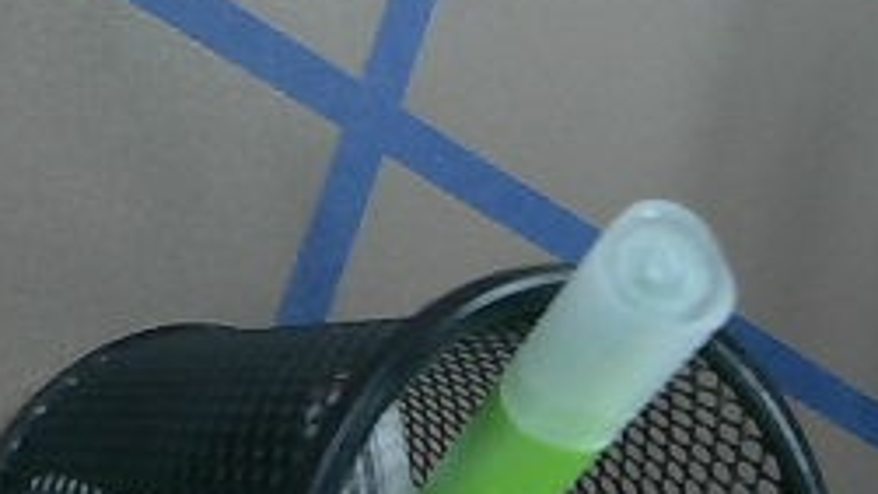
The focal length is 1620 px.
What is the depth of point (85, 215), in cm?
27.0
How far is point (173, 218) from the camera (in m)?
0.278
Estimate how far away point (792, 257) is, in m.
0.360
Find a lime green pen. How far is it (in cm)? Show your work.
Pixel: (641, 303)
Edge pixels: (512, 362), (605, 447)
Apparent size = √((605 − 512)² + (447 − 362)²) = 126 px
True size ≈ 1.5 cm
Depth = focal length × true size ÷ apparent size = 1620 × 1.5 ÷ 126 = 19.3 cm
